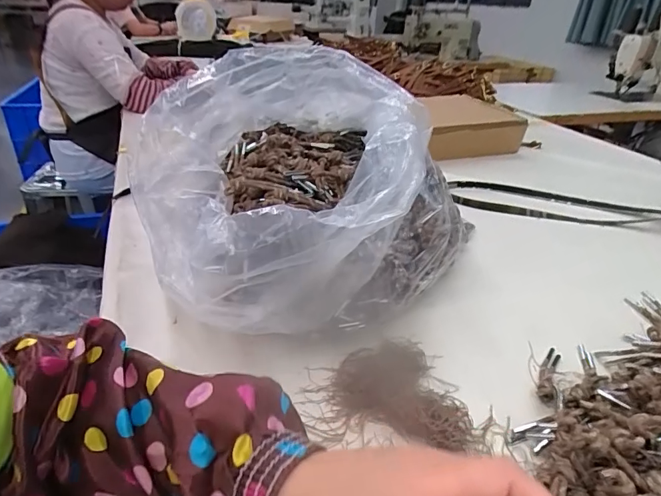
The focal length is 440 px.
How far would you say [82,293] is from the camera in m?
0.953

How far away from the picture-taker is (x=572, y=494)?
320 millimetres

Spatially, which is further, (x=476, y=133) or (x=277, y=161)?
(x=476, y=133)

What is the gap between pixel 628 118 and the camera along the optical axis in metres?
1.606

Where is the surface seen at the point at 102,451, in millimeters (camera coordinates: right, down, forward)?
(-150, 134, 280)

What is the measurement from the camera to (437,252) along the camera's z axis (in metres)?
0.515

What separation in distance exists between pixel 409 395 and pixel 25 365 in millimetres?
312

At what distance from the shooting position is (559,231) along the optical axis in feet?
2.499

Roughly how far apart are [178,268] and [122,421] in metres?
0.218

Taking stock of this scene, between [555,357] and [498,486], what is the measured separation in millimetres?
338

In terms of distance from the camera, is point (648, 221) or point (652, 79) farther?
point (652, 79)

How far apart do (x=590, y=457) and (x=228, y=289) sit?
0.316 metres

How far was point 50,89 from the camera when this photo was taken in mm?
1370

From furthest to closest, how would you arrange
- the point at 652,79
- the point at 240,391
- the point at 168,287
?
the point at 652,79
the point at 168,287
the point at 240,391

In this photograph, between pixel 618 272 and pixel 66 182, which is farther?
pixel 66 182

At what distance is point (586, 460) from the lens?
0.326 metres

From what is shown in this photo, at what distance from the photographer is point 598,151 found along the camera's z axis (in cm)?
107.9

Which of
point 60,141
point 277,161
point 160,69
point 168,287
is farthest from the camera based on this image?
point 160,69

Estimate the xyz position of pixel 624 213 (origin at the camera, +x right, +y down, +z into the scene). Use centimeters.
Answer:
(52.0, -6.1, 80.3)

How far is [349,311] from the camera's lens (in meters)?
0.463

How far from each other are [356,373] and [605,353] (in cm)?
27.9

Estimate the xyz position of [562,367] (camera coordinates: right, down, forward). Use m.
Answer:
(0.246, 0.126, 0.477)

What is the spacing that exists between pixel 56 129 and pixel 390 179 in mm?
1433
